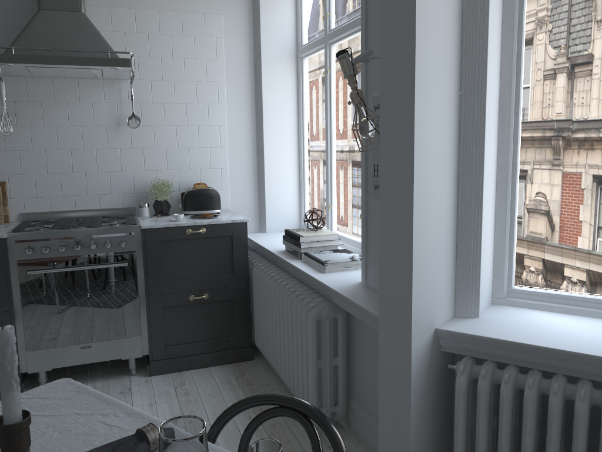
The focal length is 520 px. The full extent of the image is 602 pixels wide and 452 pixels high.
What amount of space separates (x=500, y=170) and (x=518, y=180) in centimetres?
9

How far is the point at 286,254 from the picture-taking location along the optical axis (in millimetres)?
3369

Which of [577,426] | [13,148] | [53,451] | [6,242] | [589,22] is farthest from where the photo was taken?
[13,148]

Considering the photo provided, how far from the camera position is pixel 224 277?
11.9 ft

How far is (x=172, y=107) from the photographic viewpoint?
396cm

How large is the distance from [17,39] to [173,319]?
201 centimetres

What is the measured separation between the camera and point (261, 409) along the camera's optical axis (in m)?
3.06

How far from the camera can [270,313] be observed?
3.34 meters

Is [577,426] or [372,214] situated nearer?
[577,426]

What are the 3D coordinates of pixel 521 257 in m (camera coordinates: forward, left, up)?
(2.19, -0.93, -0.13)

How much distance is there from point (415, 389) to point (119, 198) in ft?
9.25

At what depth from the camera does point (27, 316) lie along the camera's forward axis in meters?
3.24

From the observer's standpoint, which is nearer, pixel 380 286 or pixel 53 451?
pixel 53 451

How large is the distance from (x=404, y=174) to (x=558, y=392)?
88 centimetres

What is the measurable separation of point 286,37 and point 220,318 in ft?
7.27

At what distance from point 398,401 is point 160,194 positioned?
254 cm

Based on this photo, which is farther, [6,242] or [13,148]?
[13,148]

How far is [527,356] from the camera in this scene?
1.83m

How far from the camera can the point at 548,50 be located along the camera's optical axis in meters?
2.04

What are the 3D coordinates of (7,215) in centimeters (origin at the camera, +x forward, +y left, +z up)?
(364, 205, 7)

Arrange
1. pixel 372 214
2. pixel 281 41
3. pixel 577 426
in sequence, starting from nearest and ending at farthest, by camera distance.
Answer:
pixel 577 426 → pixel 372 214 → pixel 281 41

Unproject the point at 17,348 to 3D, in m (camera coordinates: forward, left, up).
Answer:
(3.25, 1.76, -0.76)

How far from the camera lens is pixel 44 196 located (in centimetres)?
373
